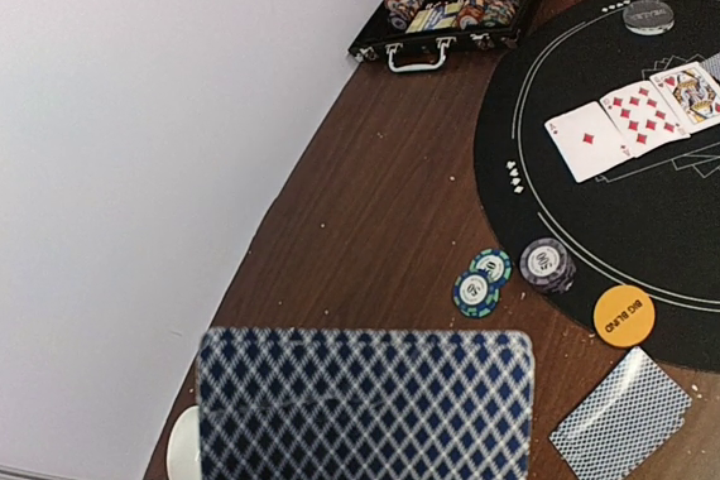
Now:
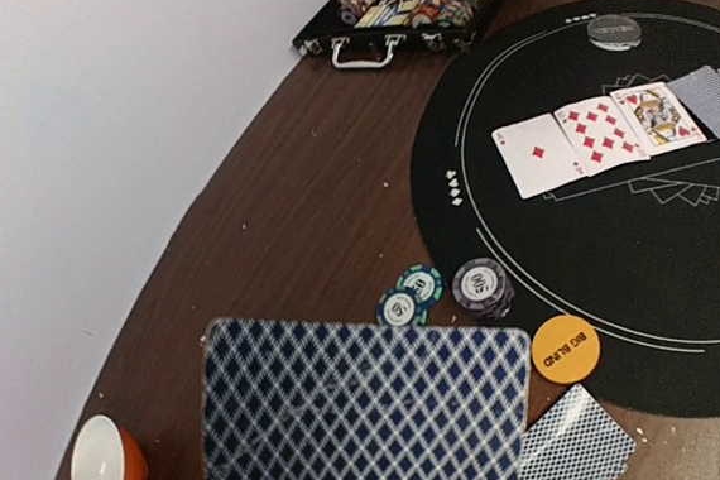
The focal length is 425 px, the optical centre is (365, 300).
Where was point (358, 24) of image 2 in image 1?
[408, 29]
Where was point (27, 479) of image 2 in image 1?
[117, 473]
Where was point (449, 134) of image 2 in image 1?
[505, 127]
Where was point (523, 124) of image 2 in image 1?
[572, 113]
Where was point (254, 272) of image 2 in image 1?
[336, 266]
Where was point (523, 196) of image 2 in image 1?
[578, 180]
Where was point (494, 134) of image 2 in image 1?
[547, 125]
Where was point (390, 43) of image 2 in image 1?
[442, 45]
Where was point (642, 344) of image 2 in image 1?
[692, 307]
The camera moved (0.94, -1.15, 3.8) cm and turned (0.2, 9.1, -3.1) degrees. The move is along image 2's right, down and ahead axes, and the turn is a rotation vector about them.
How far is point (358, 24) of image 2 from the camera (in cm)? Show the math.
Same point in image 1: (408, 29)
Lens distortion: too large to triangulate
Depth by eye ≈ 51.2 cm
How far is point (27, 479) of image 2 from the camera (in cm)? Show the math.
Same point in image 1: (117, 473)
Lens distortion: too large to triangulate
Depth by eye ≈ 47.2 cm
